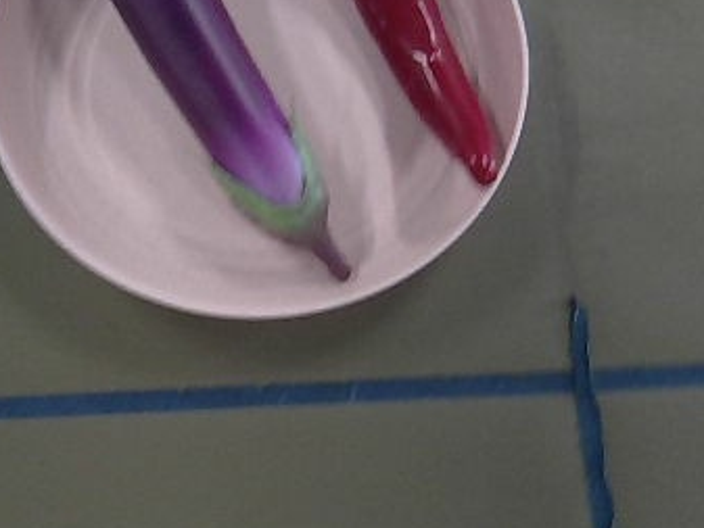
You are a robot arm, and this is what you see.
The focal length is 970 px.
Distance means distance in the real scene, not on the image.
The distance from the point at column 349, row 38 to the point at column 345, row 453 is 18.5 centimeters.
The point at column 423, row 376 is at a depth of 41.5 centimeters.
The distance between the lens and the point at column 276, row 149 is 39.2 centimeters.
